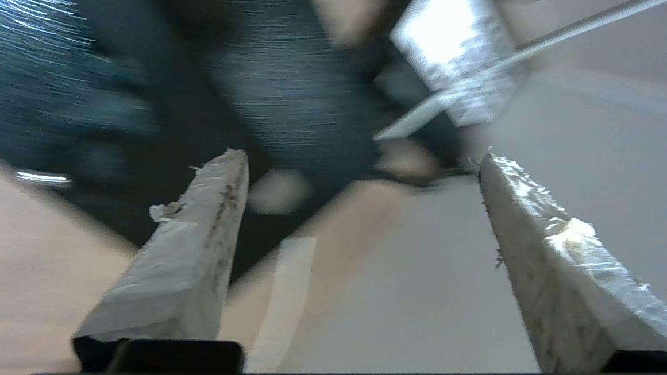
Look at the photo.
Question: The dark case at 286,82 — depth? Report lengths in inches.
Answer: 8.0 inches

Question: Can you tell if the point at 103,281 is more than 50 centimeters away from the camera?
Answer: no

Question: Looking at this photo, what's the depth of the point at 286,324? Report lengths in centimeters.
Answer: 52.2 centimeters

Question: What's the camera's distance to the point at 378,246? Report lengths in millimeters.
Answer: 544 millimeters

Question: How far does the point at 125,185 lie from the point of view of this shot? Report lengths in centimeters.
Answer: 18.7 centimeters

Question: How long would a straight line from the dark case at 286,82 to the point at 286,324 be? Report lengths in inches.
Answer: 16.0 inches

